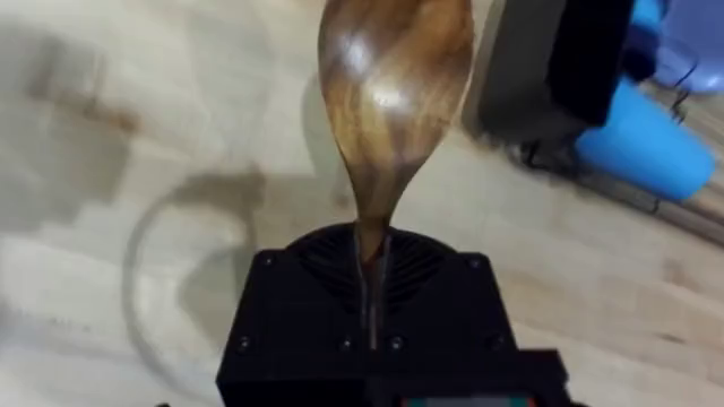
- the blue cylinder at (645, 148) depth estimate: 32 cm
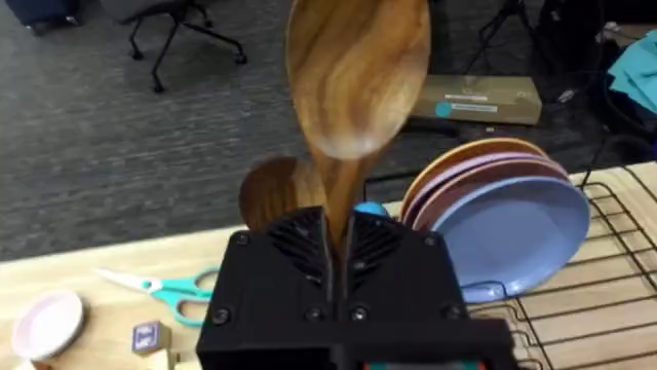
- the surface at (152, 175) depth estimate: 175 cm
